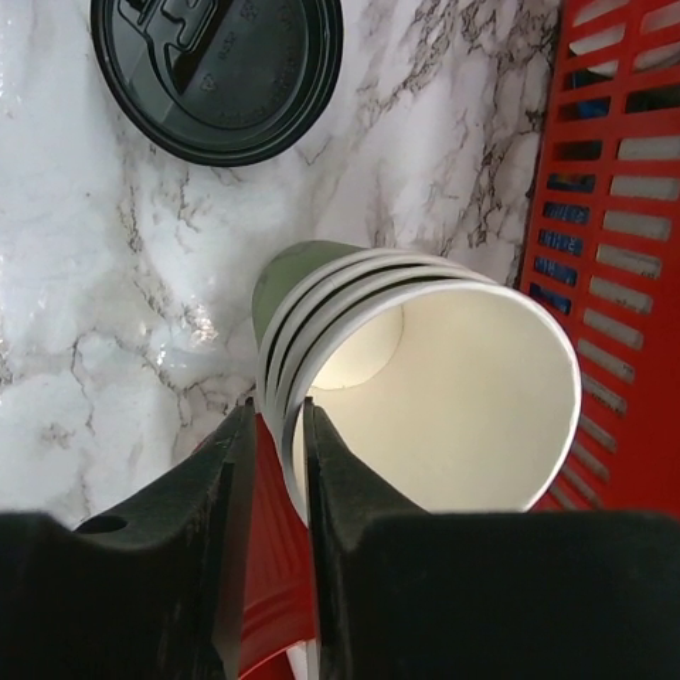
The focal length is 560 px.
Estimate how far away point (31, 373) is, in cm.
28.0
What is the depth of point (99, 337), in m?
0.282
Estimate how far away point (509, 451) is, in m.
0.182
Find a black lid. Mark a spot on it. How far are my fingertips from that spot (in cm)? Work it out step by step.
Where the fingertips would meet: at (278, 416), depth ≈ 14.9 cm
Black lid: at (223, 81), depth ≈ 21.7 cm
Forward = object depth - fingertip depth = 21.7 - 14.9 = 6.8 cm
Right of the fingertips ≈ -2.5 cm
Down from the fingertips ≈ -12.2 cm
Distance = √(forward² + right² + down²) = √(6.8² + (-2.5)² + (-12.2)²) = 14.2 cm
